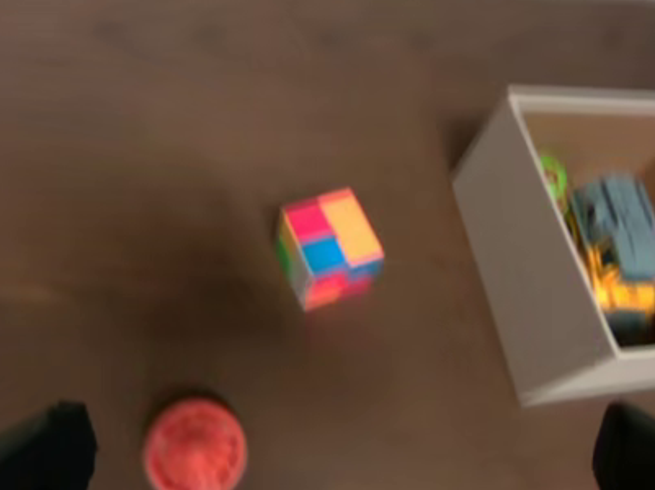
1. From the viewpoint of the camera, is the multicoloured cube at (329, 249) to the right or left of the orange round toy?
Right.
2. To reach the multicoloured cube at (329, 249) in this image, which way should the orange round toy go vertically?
Up.
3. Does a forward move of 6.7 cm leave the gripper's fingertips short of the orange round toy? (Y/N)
Y.
